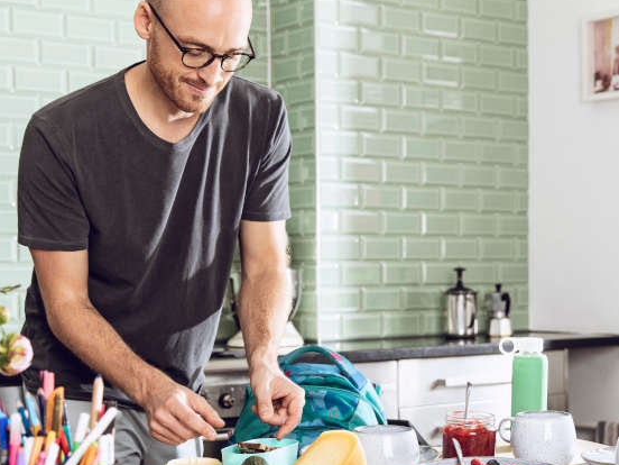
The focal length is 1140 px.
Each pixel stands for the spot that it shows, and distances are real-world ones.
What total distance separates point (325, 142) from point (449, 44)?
680 millimetres

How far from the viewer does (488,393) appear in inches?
147

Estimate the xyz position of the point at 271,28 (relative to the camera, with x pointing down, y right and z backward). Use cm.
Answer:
(-72, -13, -406)

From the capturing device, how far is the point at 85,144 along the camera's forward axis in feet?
7.65

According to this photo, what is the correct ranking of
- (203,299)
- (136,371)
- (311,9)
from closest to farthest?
1. (136,371)
2. (203,299)
3. (311,9)

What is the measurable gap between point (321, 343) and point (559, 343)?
81cm

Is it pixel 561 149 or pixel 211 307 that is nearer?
pixel 211 307

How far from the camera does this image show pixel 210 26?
83.6 inches

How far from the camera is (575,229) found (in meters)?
4.18

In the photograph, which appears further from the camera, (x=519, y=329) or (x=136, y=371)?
(x=519, y=329)

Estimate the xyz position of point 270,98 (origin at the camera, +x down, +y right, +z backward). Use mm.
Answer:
(-292, -84, -2514)

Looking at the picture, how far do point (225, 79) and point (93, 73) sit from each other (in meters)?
1.56

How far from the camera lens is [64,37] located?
362cm

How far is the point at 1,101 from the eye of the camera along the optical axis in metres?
3.52

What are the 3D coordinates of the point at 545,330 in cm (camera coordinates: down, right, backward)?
(37, 89, -426)

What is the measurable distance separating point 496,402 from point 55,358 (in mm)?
1793

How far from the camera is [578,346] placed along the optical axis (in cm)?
388

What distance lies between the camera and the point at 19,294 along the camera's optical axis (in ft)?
11.7

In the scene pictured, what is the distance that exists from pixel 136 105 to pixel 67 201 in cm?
24

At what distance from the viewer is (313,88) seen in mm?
3860

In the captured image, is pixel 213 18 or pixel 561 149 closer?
pixel 213 18

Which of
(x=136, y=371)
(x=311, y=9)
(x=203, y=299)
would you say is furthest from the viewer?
(x=311, y=9)

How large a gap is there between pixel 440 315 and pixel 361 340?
41cm
